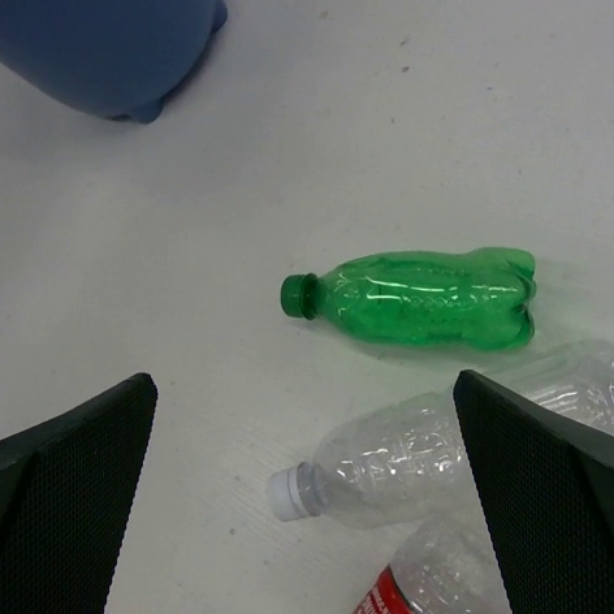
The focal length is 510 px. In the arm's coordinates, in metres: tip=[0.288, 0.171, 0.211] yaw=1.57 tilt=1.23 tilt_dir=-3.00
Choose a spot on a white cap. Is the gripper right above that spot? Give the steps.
White cap: pixel (282, 484)
Going straight down, the gripper lands at: (414, 423)
Error right in the image ≈ -0.079 m
Error up in the image ≈ -0.032 m
Image right, in the arm's axes = (cos(yaw), sin(yaw)) = (cos(1.57), sin(1.57)) = (0.001, 1.000)
Image up, in the arm's axes = (-sin(yaw), cos(yaw)) = (-1.000, 0.001)
Move = error right × image right + error up × image up = -0.079 × (0.001, 1.000) + (-0.032) × (-1.000, 0.001) = (0.032, -0.079) m
Goal = tip + move = (0.288, 0.171) + (0.032, -0.079) = (0.320, 0.092) m
Length of the move = √(0.032² + (-0.079)²) = 0.085 m
Lined up (within 0.02 m)? 0.085 ≥ 0.02, so no
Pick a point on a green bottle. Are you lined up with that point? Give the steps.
Green bottle: pixel (405, 298)
Going straight down, the gripper lands at: (414, 423)
Error right in the image ≈ 0.001 m
Error up in the image ≈ 0.071 m
Image right, in the arm's axes = (cos(yaw), sin(yaw)) = (cos(1.57), sin(1.57)) = (0.001, 1.000)
Image up, in the arm's axes = (-sin(yaw), cos(yaw)) = (-1.000, 0.001)
Move = error right × image right + error up × image up = 0.001 × (0.001, 1.000) + 0.071 × (-1.000, 0.001) = (-0.071, 0.001) m
Goal = tip + move = (0.288, 0.171) + (-0.071, 0.001) = (0.217, 0.172) m
Length of the move = √((-0.071)² + 0.001²) = 0.071 m
Lined up (within 0.02 m)? 0.071 ≥ 0.02, so no
